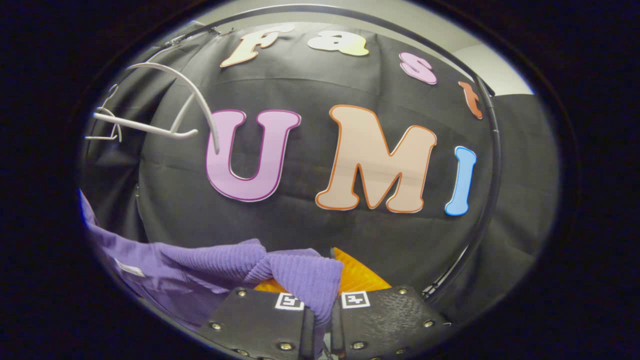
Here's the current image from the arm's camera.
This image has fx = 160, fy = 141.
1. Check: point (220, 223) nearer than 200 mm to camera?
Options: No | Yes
No
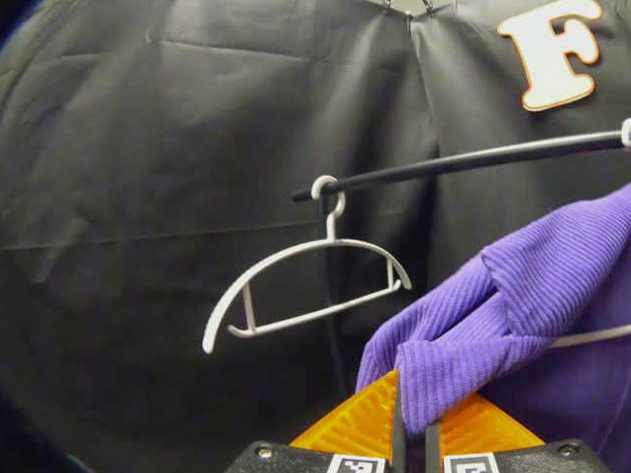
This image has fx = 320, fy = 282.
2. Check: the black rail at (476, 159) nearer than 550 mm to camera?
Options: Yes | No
Yes
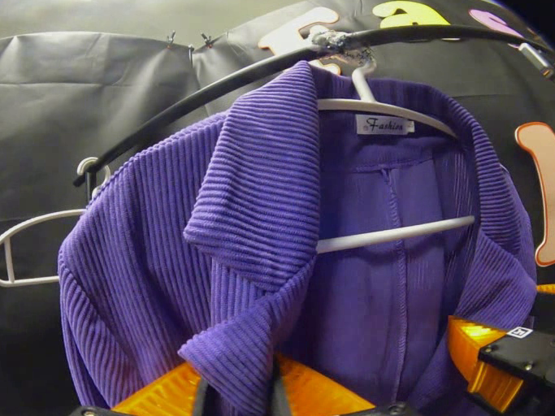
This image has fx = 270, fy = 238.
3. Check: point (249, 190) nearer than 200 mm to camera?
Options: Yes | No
Yes
